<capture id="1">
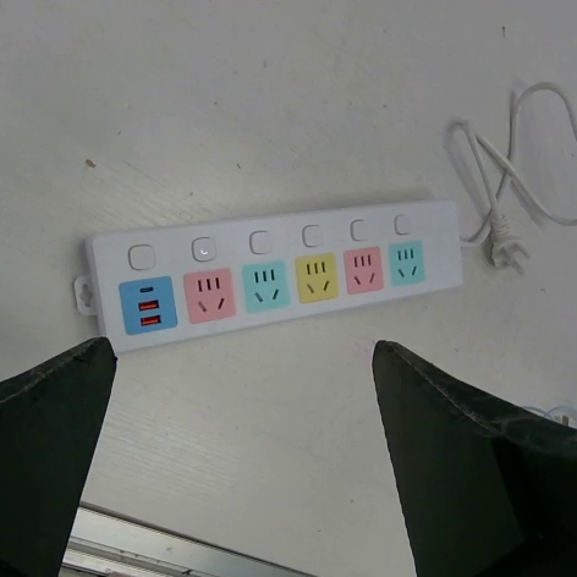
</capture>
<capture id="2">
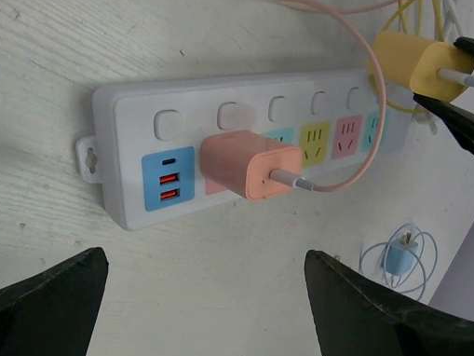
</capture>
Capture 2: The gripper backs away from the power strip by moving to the right.
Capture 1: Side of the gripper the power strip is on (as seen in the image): left
